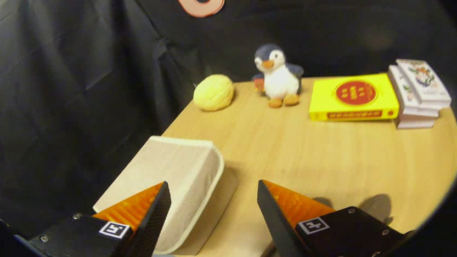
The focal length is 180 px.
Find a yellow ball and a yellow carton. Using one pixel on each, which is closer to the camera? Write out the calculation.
Yellow ball: at (213, 93), depth ≈ 71.0 cm
Yellow carton: at (353, 97), depth ≈ 38.9 cm
Compare the depths: 38.9 < 71.0
Closer: yellow carton
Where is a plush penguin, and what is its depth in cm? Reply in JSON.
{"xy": [276, 75], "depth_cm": 58.2}
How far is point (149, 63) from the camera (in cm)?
107.9
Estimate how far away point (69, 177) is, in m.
0.66
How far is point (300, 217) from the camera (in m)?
0.08
